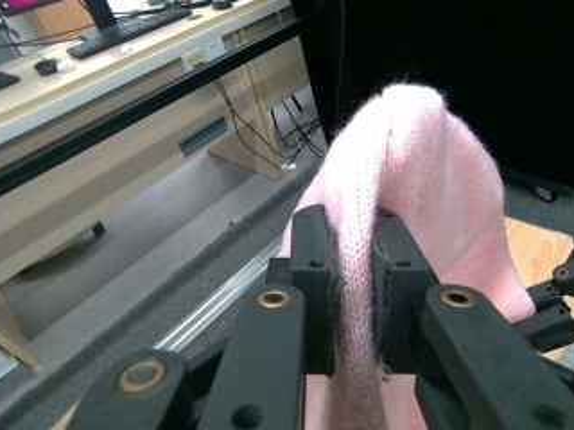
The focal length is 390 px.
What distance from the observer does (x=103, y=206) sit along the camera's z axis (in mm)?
1290

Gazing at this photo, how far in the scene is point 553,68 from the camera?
1022mm

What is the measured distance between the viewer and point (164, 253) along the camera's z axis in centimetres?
156.6

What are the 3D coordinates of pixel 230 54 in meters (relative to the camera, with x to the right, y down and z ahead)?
(-0.151, -0.434, 1.056)

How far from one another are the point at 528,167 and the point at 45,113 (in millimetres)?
1469

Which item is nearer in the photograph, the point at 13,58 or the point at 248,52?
the point at 248,52

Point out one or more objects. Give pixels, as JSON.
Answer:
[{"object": "knit", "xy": [411, 169]}]

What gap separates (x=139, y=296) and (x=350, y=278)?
1472mm

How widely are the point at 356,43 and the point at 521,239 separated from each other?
97.5cm

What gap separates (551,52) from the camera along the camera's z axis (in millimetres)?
1000

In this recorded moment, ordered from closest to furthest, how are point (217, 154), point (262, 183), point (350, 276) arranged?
point (350, 276) → point (262, 183) → point (217, 154)

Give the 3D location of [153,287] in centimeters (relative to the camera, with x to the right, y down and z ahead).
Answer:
(-48.5, 26.5, 144.0)

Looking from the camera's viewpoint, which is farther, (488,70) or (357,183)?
(488,70)

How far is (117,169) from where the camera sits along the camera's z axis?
4.184ft

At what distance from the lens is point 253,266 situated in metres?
1.41

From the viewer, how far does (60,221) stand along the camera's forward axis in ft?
3.97

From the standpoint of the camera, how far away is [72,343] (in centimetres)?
133.4

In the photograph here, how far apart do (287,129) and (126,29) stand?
36.21 inches
